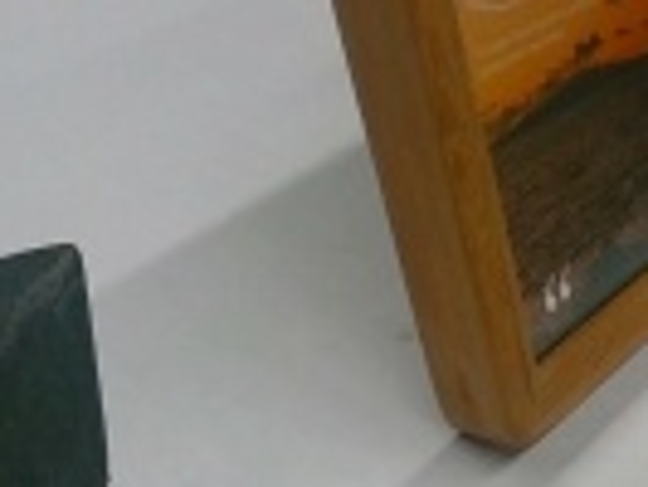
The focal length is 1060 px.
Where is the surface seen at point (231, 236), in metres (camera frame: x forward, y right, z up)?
(0.277, -0.023, 0.001)

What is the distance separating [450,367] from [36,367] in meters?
0.131

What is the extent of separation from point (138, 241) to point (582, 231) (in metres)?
0.112

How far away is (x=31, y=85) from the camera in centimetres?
33.4

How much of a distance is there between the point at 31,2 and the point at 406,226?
223 millimetres

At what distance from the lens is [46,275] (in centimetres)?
9.8

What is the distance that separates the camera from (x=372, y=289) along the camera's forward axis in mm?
261

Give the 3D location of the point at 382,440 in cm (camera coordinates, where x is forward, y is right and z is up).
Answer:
(22.1, 1.3, -4.2)

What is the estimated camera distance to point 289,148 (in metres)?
0.312

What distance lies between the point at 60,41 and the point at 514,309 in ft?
0.682

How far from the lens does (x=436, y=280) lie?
204mm

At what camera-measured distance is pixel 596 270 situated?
0.230m

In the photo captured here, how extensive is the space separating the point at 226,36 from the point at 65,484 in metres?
0.284

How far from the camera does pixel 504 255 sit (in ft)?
0.665

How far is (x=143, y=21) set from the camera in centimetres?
37.3

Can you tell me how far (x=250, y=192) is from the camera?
0.959ft

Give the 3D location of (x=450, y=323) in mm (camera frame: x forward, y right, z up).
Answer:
(207, 25, -16)
